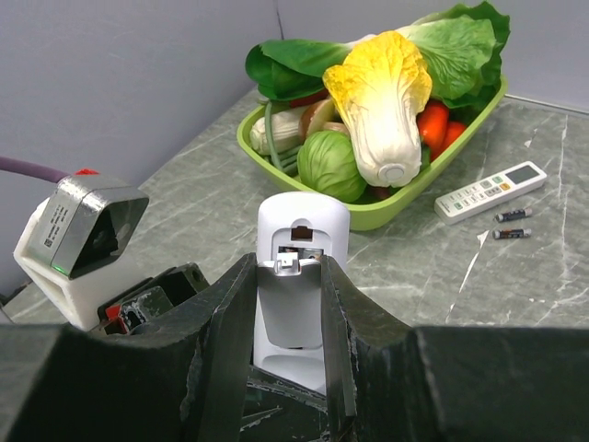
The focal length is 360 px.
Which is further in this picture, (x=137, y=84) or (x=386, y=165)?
(x=137, y=84)

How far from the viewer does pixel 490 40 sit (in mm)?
450

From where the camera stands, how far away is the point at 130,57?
0.553 m

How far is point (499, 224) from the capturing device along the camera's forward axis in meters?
0.459

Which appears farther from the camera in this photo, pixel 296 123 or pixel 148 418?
pixel 296 123

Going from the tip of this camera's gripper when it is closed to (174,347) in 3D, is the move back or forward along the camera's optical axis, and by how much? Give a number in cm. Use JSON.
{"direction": "back", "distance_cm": 9.7}

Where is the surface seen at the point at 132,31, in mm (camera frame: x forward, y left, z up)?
(542, 255, 283)

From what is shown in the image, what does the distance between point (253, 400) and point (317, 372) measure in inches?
1.90

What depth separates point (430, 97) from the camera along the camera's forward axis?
0.502m

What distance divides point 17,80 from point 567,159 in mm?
742

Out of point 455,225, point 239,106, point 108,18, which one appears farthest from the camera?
point 239,106

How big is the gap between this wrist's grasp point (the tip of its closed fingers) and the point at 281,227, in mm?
30

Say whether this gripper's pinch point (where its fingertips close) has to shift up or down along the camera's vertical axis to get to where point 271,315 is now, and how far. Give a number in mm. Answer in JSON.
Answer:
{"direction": "down", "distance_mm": 24}

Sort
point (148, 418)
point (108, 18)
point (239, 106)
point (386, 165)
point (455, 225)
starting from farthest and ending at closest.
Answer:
point (239, 106)
point (108, 18)
point (455, 225)
point (386, 165)
point (148, 418)

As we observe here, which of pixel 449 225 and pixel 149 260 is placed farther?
pixel 149 260

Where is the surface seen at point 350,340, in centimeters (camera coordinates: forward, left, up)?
(6.8, -0.9, -2.3)

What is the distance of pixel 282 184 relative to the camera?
485mm

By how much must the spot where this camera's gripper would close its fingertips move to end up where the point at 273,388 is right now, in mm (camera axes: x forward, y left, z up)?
(49, 10, -75)

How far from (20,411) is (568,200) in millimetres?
574

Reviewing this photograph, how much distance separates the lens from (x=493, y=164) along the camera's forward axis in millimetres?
522

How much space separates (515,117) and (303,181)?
1.223 feet

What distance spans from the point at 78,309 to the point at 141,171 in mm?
532

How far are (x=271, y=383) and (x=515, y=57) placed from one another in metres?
0.641

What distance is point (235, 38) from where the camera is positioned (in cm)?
70.4

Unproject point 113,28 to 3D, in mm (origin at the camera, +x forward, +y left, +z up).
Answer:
(518, 272, 276)

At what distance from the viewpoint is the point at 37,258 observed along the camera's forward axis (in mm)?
154

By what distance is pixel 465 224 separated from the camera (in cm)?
46.7
